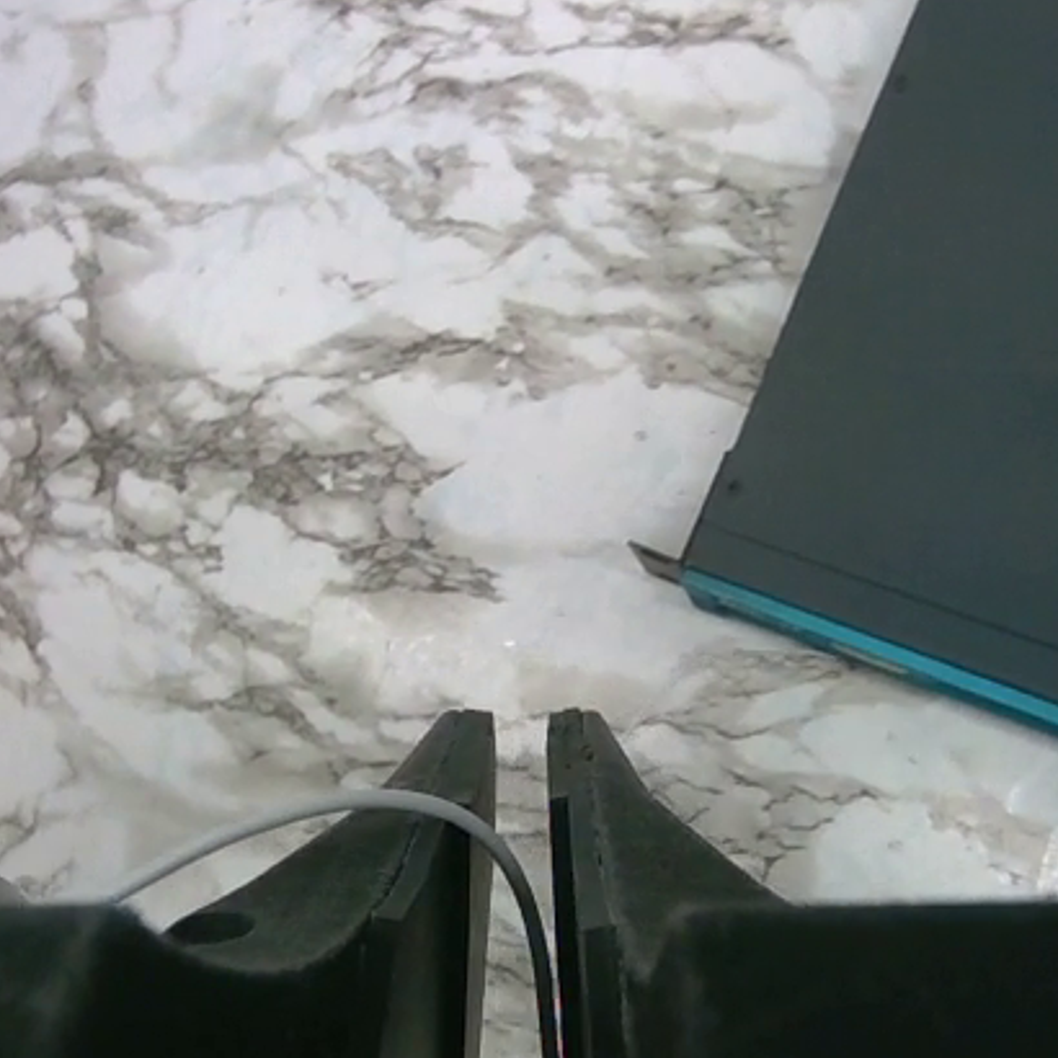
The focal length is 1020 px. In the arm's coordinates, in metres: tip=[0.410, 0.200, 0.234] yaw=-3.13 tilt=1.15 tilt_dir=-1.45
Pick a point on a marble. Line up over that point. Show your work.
Marble: at (267, 336)
Spot straight below the gripper: (694, 816)
Gap right in the picture ≈ -0.175 m
Gap up in the picture ≈ 0.206 m
Picture right, in the arm's axes = (cos(yaw), sin(yaw)) = (cos(-3.13), sin(-3.13)) = (-1.000, -0.012)
Picture up, in the arm's axes = (-sin(yaw), cos(yaw)) = (0.012, -1.000)
Move = gap right × picture right + gap up × picture up = -0.175 × (-1.000, -0.012) + 0.206 × (0.012, -1.000) = (0.177, -0.204) m
Goal = tip + move = (0.410, 0.200) + (0.177, -0.204) = (0.587, -0.004) m
Distance to move = √(0.177² + (-0.204)²) = 0.270 m
Already lined up (within 0.02 m)? 0.270 ≥ 0.02, so no
